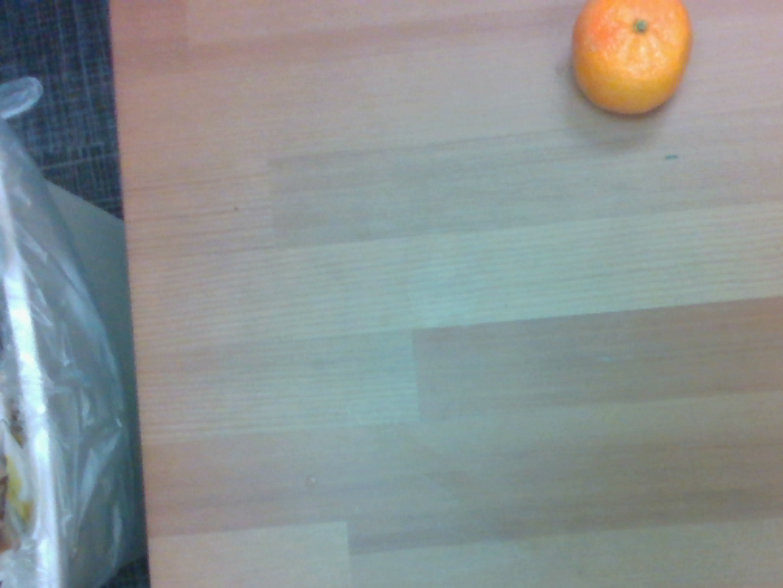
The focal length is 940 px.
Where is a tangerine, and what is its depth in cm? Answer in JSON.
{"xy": [630, 55], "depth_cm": 39.1}
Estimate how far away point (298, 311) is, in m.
0.419
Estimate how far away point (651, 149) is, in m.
0.418
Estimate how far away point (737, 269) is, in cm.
41.4
